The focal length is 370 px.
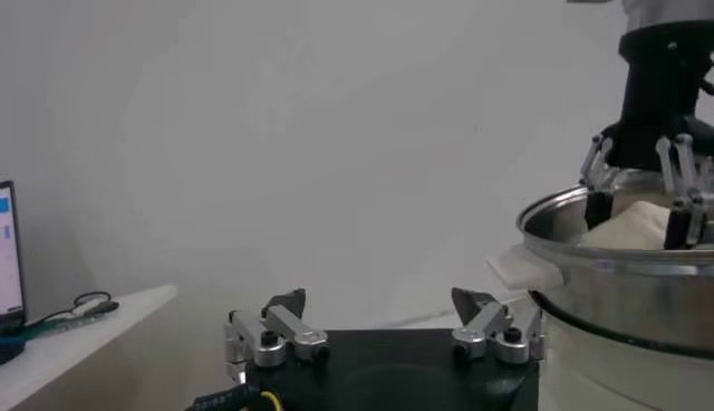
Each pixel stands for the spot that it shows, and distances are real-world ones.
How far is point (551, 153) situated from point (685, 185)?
0.397 m

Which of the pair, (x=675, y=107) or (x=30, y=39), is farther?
(x=30, y=39)

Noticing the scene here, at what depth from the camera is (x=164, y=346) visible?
0.749m

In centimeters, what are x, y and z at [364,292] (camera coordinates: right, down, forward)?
(0.7, 16.0, 70.7)

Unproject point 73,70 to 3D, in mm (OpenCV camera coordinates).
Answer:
(-537, -257, 678)

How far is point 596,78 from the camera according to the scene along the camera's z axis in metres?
0.623

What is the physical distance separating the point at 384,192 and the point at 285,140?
205 millimetres

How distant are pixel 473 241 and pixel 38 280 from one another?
0.880 metres

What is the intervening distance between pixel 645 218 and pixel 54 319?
0.784 m

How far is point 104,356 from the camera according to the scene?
75.9cm

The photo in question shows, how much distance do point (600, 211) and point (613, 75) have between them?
0.398 m

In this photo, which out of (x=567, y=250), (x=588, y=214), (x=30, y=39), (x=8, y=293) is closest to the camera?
(x=567, y=250)

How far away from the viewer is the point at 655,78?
0.295 meters

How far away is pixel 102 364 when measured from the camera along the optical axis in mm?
763

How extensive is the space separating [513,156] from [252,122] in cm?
47.5

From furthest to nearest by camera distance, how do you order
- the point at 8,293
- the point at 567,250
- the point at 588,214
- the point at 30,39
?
the point at 30,39 > the point at 8,293 > the point at 588,214 > the point at 567,250

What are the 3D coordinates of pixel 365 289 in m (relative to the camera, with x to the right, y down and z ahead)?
(0.009, 0.155, 0.706)

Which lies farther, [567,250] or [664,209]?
[664,209]

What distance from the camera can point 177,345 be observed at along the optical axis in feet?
2.451

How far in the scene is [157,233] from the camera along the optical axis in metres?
0.715

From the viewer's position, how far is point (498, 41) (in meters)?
0.623

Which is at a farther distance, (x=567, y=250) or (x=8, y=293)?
(x=8, y=293)

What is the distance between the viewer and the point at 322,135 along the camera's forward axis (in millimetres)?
665
